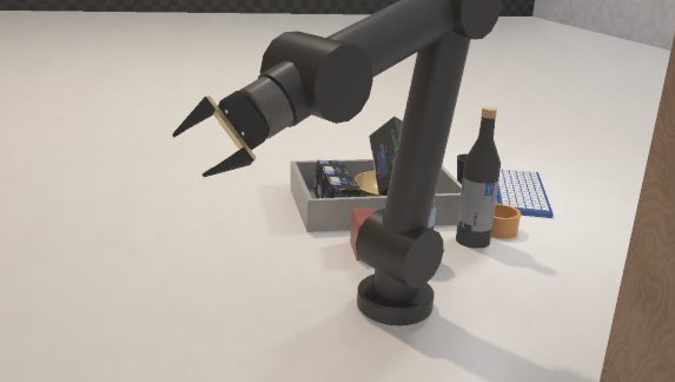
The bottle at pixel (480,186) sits 1.42 meters from the camera.
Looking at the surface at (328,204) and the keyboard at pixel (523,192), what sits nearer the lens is the surface at (328,204).
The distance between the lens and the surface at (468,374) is 1.06 meters.
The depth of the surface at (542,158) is 2.08 meters.
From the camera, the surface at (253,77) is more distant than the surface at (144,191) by 1.24 meters.
